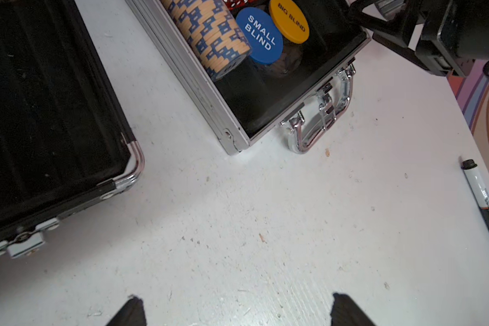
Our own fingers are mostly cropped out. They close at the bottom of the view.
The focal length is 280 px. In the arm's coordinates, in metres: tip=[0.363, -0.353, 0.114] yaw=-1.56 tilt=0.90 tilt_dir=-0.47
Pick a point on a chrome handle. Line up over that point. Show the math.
Chrome handle: at (305, 134)
Spot straight below the gripper: (158, 285)
Gap right in the image ≈ 0.115 m
Gap up in the image ≈ 0.110 m
Image right, in the arm's axes = (cos(yaw), sin(yaw)) = (cos(-1.56), sin(-1.56)) = (0.011, -1.000)
Image up, in the arm's axes = (-sin(yaw), cos(yaw)) = (1.000, 0.011)
Move = gap right · image right + gap up · image up = 0.115 · (0.011, -1.000) + 0.110 · (1.000, 0.011) = (0.111, -0.114) m
Target = tip + move = (0.363, -0.353) + (0.111, -0.114) = (0.474, -0.467) m
Length of the move = √(0.111² + (-0.114)²) = 0.159 m
Lined up to begin with (within 0.02 m)? 0.159 ≥ 0.02, so no
